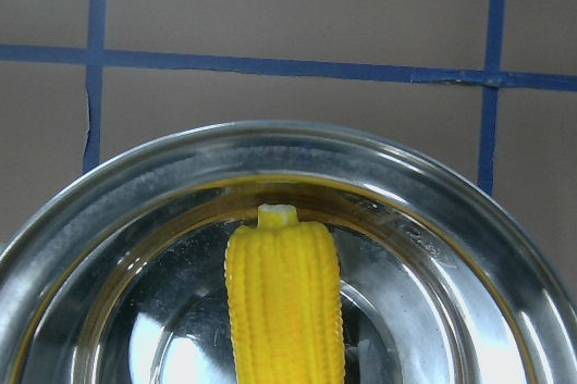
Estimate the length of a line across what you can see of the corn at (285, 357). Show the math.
True size ≈ 4.8 cm
Edges: (235, 360), (342, 354)
Apparent size = √((342 − 235)² + (360 − 354)²) = 107 px
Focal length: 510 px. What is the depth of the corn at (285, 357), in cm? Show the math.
Depth = focal length × true size / apparent size = 510 × 4.8 / 107 = 22.9 cm
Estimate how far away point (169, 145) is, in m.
0.172
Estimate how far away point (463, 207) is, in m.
0.177
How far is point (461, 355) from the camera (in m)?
0.241
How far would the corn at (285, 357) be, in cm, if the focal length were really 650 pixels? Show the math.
Depth = focal length × true size / apparent size = 650 × 4.8 / 107 = 29.2 cm
